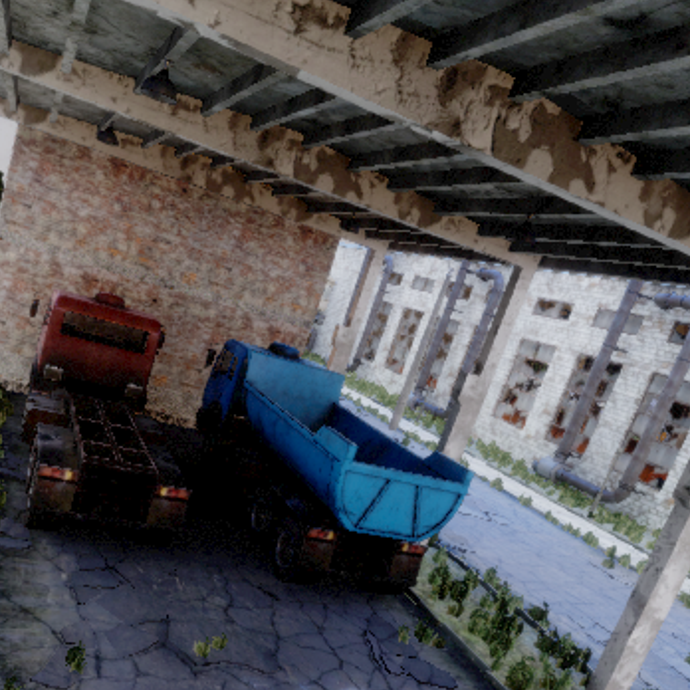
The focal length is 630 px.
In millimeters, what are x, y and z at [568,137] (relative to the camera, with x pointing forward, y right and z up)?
(8403, 2521, 2373)

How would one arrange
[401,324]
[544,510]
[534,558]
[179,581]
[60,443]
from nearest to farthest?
[179,581] → [60,443] → [534,558] → [544,510] → [401,324]

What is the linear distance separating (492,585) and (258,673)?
8.50 metres

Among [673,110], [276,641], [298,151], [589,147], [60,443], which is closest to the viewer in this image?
[673,110]

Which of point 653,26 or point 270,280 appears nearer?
point 653,26

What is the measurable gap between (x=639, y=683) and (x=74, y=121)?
19.2 meters

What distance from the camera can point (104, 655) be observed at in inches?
313

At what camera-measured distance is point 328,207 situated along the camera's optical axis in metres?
19.5

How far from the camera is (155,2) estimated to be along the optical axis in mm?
6013

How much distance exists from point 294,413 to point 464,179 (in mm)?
7599

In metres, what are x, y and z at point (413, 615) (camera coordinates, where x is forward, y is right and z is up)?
(12.91, 1.35, -5.60)

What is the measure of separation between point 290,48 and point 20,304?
14.7 m

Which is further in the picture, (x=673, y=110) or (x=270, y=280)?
(x=270, y=280)

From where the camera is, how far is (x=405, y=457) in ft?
46.5

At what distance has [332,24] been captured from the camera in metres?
6.82

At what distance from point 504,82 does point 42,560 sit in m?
9.54

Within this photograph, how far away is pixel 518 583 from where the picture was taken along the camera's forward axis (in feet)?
56.6

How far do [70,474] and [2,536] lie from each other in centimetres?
161

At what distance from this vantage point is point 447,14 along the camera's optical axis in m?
6.76

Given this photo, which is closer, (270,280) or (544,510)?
(270,280)

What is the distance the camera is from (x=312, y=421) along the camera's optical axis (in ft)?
56.2

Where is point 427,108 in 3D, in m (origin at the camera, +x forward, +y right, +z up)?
(7.49, 0.81, 2.52)

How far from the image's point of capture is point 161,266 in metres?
19.8
